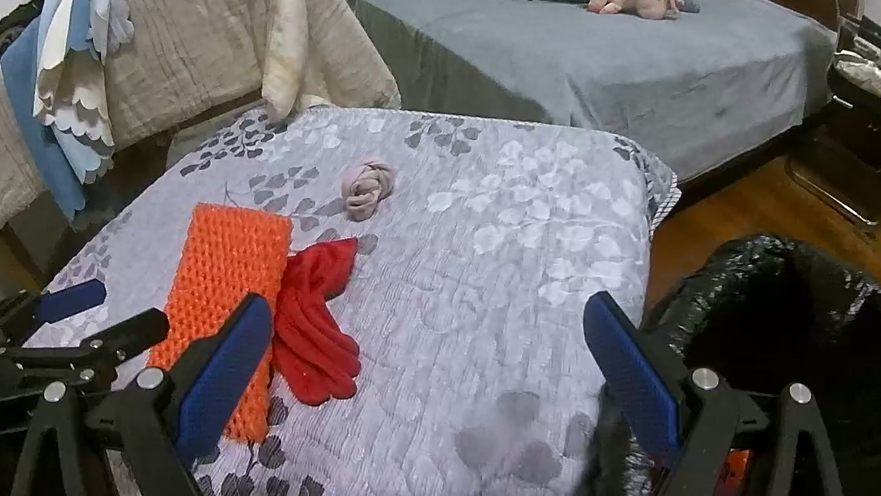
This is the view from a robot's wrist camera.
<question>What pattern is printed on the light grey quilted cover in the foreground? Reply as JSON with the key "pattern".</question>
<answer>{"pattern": "leaves"}</answer>
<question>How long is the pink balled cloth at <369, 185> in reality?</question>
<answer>5.6 centimetres</answer>
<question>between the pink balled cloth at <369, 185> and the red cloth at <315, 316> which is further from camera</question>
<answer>the pink balled cloth</answer>
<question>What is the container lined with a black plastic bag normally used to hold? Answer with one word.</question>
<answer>Trash</answer>
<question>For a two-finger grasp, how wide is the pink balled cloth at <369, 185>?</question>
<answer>3.6 centimetres</answer>
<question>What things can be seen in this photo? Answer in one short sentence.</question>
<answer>An orange textured cloth, a red cloth and a pinkish balled cloth lie on a quilted cover, with a black-lined bin to the right and a grey bed behind.</answer>
